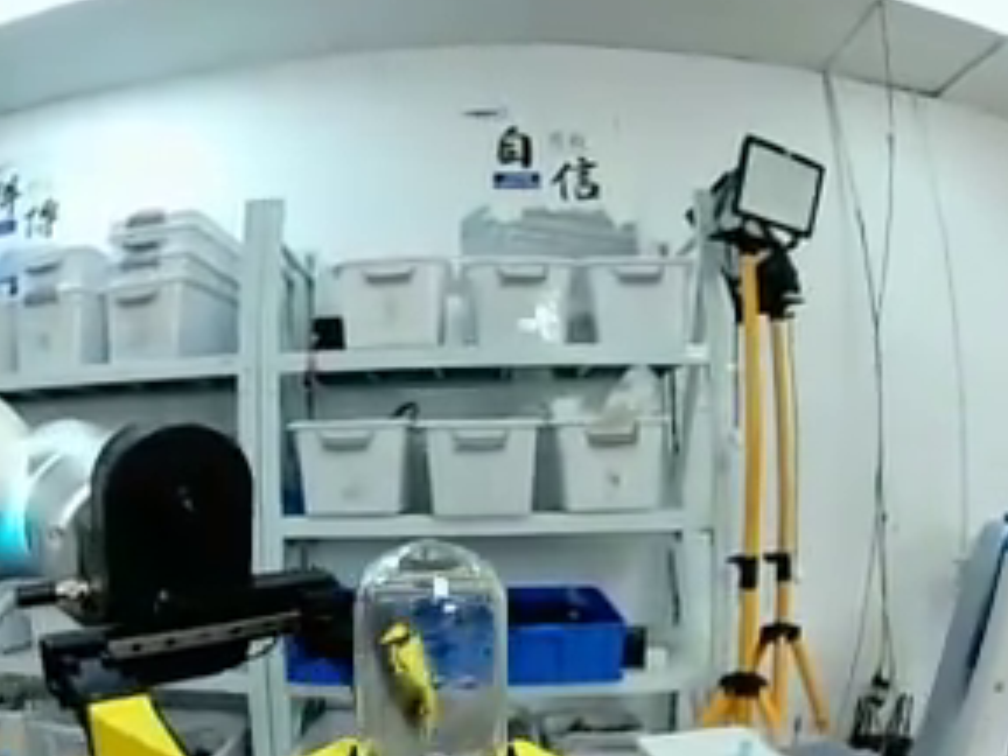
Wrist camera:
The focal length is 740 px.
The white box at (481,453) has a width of 0.24 metres.
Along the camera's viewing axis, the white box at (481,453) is 1.74 metres out.
